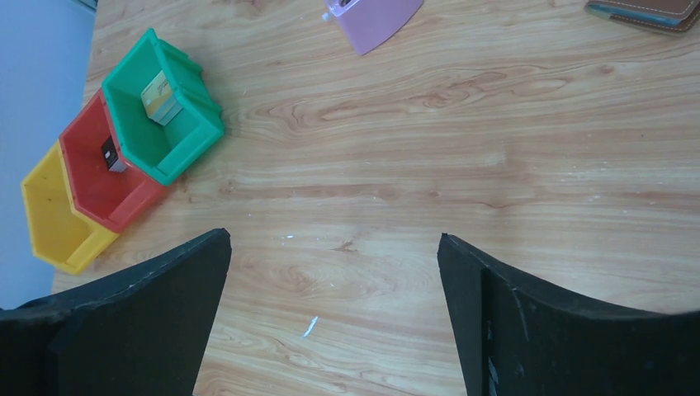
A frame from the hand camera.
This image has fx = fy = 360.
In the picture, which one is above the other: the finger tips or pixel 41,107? pixel 41,107
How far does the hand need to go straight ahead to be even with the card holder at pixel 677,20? 19.7cm
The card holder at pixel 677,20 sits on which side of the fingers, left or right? right
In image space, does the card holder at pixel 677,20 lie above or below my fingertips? above
